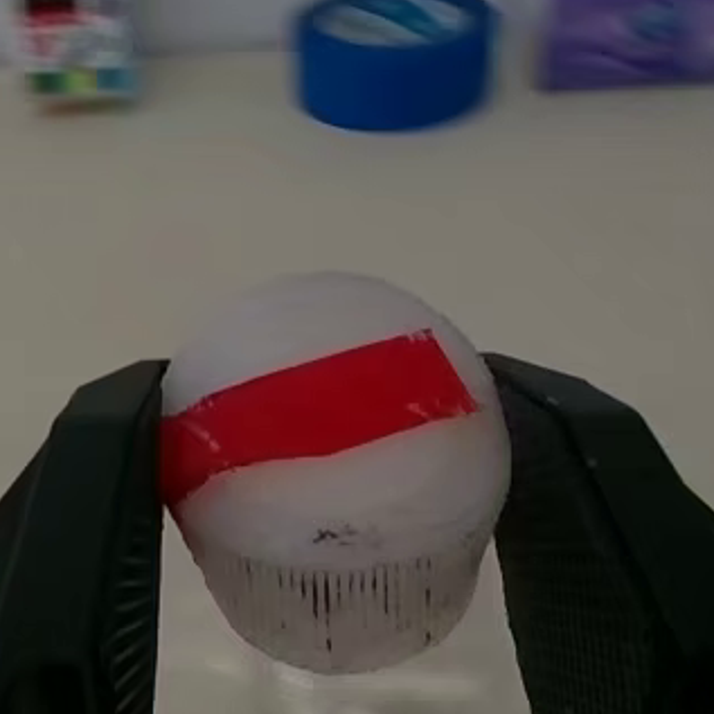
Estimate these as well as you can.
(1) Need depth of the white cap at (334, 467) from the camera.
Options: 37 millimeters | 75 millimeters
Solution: 75 millimeters
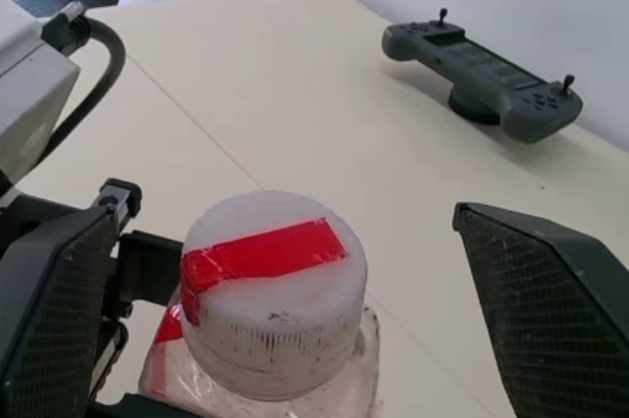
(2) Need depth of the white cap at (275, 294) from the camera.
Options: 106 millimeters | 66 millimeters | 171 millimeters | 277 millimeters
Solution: 106 millimeters
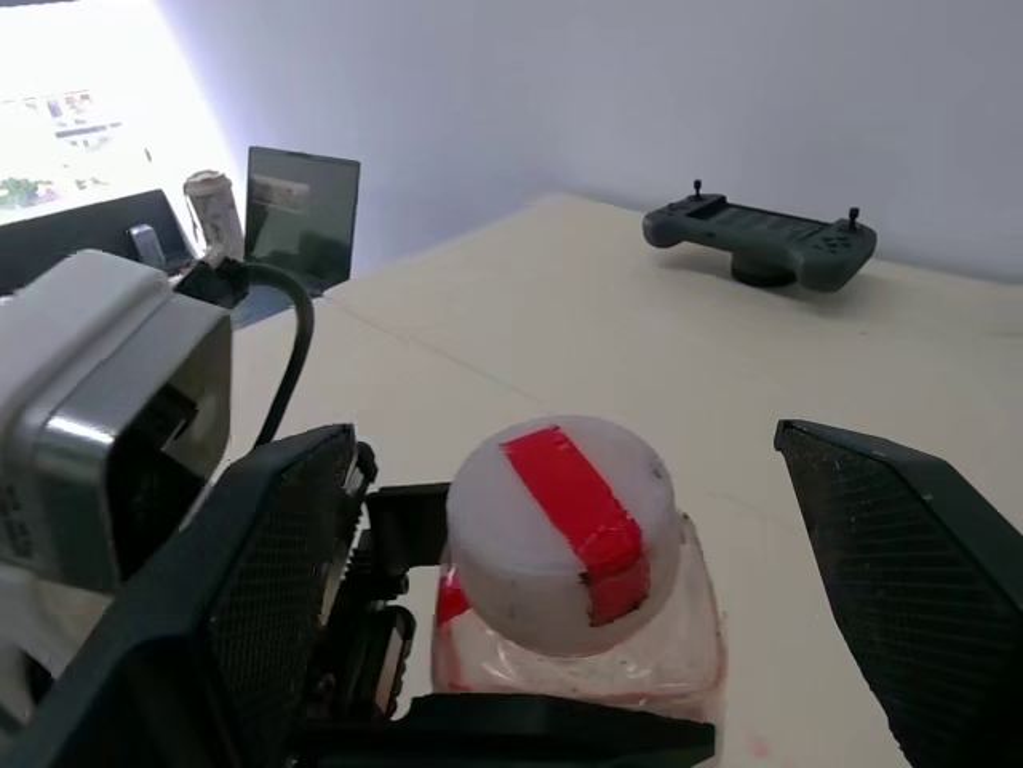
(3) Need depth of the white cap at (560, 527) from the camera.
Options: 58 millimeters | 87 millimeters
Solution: 87 millimeters
